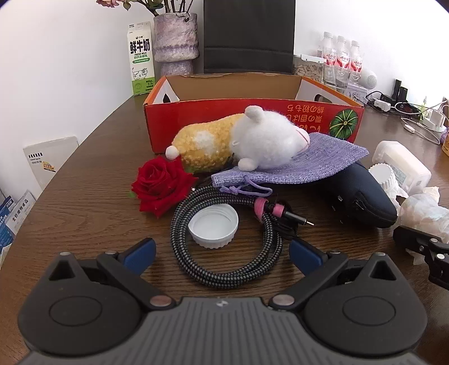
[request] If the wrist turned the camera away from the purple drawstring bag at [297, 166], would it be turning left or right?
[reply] Left
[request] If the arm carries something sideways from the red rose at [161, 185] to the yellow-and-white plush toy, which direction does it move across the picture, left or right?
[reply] Right
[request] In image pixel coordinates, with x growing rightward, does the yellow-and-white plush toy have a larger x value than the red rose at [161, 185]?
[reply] Yes
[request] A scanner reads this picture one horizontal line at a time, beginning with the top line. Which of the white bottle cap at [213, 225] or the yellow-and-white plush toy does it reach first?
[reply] The yellow-and-white plush toy
